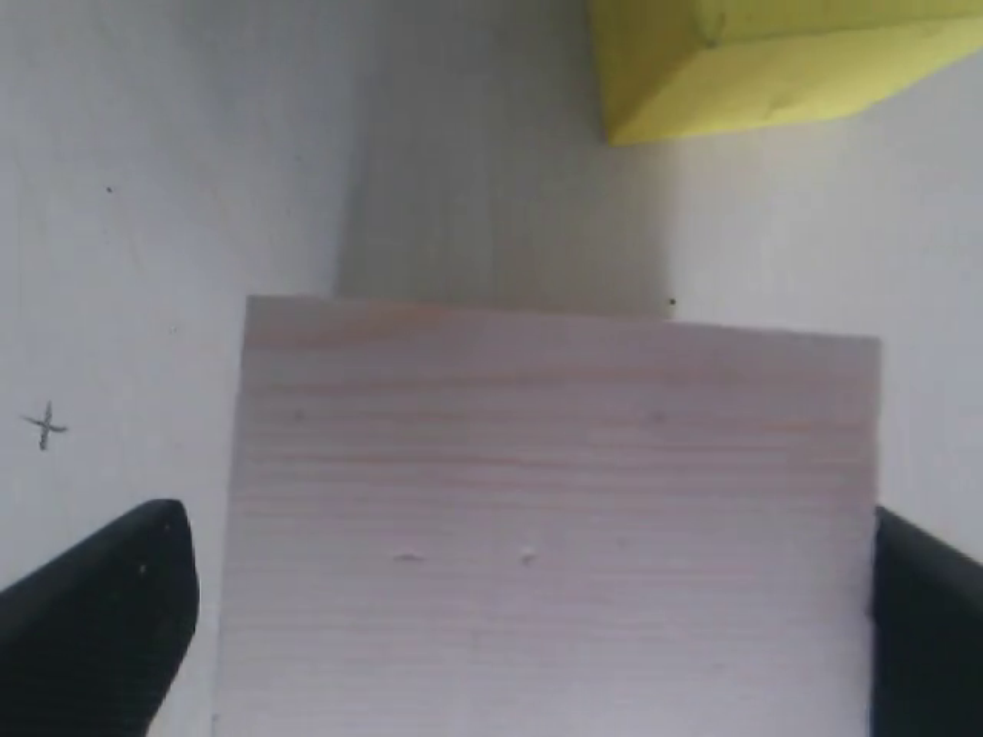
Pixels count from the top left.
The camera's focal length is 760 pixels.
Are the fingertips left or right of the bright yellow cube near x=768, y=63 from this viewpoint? left
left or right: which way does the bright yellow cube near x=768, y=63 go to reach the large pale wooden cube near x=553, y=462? left
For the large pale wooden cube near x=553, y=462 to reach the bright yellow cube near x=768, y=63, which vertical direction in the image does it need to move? up
